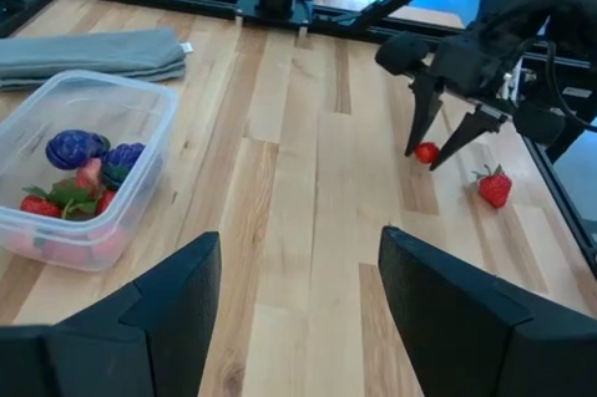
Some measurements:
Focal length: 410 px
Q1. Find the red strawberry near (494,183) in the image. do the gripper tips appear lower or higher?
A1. The gripper tips are lower in the image.

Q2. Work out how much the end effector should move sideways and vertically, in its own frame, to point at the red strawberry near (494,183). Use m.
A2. Go 0.238 m right and 0.098 m down.

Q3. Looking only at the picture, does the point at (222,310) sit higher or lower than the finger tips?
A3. The point at (222,310) is lower in the picture.

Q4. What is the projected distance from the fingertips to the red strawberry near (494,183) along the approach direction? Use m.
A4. Something like 0.305 m.

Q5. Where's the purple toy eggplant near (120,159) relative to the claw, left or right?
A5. Confirmed: left.

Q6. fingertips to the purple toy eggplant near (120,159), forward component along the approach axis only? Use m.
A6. 0.244 m ahead.

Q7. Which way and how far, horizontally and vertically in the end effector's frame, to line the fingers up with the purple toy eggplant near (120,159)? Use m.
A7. It's 0.135 m left and 0.052 m down.

